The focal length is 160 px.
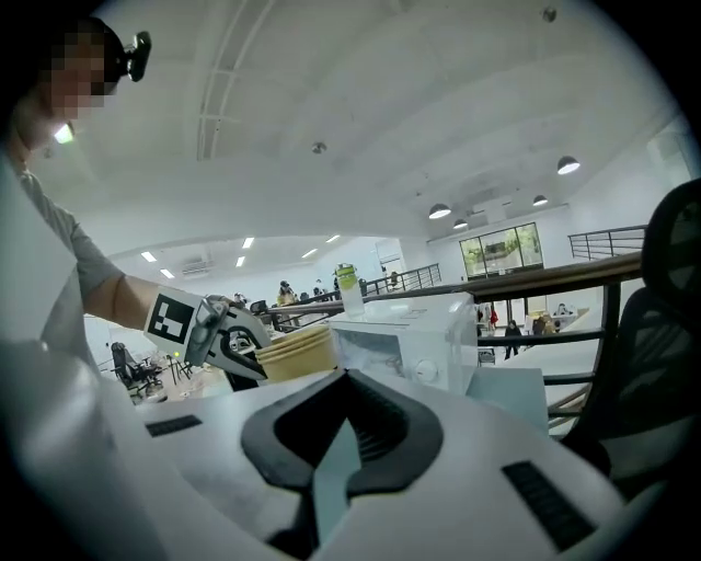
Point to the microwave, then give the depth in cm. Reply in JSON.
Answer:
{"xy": [411, 341], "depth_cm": 30.3}

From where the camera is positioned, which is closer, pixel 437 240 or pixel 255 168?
pixel 255 168

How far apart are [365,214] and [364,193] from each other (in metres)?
0.549

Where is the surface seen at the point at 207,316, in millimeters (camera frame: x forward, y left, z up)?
(175, 188, -38)

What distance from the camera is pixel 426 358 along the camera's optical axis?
278 mm

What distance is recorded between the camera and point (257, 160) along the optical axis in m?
2.077

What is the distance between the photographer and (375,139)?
246.4 centimetres

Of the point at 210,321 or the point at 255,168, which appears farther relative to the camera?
the point at 255,168

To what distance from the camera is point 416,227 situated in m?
5.431

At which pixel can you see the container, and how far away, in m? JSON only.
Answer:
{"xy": [297, 354], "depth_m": 0.198}

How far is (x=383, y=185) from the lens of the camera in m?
3.917

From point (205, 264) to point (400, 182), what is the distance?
6.442 m

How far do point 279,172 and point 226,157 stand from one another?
901 millimetres

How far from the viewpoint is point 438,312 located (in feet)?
1.120

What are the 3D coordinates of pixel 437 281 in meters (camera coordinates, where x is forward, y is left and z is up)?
(6.069, -3.393, 0.234)

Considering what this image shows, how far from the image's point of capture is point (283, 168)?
2.369 m

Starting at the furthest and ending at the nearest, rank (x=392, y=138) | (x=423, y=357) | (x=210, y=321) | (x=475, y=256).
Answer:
(x=475, y=256), (x=392, y=138), (x=423, y=357), (x=210, y=321)

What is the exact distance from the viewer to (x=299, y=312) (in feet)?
5.012

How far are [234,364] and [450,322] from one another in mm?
364
